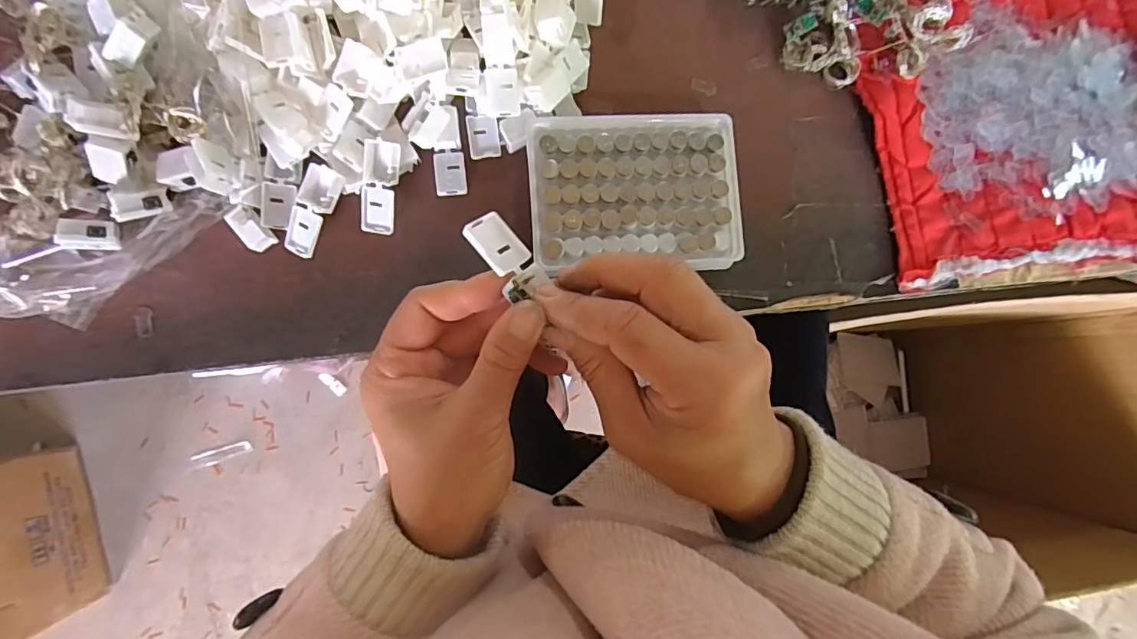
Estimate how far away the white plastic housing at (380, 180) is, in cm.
32.9
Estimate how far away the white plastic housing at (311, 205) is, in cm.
32.3
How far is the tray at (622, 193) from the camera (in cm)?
34.0
